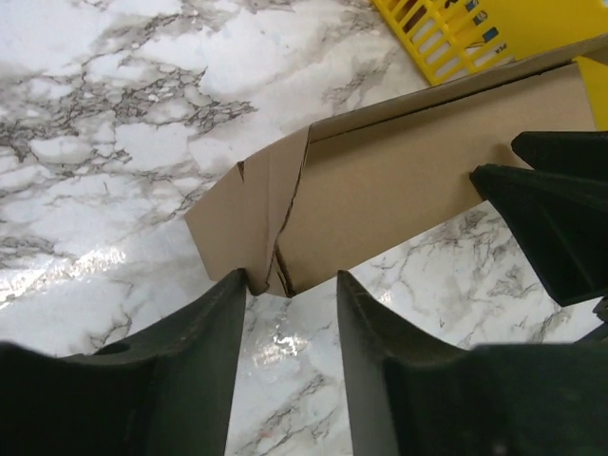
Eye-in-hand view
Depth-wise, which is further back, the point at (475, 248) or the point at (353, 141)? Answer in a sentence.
The point at (475, 248) is deeper.
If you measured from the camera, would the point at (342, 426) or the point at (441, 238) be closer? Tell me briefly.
the point at (342, 426)
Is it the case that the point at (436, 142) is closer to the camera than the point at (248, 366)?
Yep
